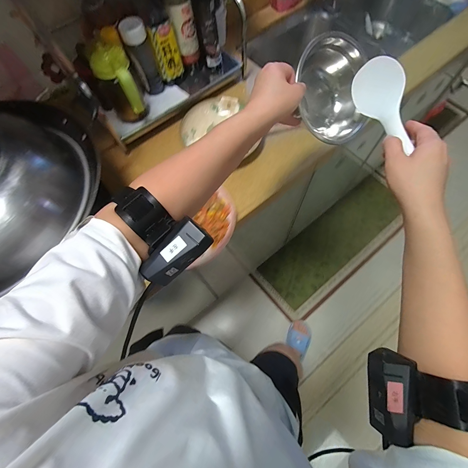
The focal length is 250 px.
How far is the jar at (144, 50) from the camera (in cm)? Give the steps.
Edges: (127, 17), (156, 95)
Real span: about 19.7 cm
Apparent span = sqrt((156 - 127)^2 + (95 - 17)^2) = 83 px
Distance from the camera = focal length * real span / apparent span = 250 * 19.7 / 83 = 59.3 cm
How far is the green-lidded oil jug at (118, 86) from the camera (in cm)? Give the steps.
Edges: (99, 41), (134, 122)
Real span: about 19.9 cm
Apparent span = sqrt((134 - 99)^2 + (122 - 41)^2) = 88 px
Distance from the camera = focal length * real span / apparent span = 250 * 19.9 / 88 = 56.5 cm
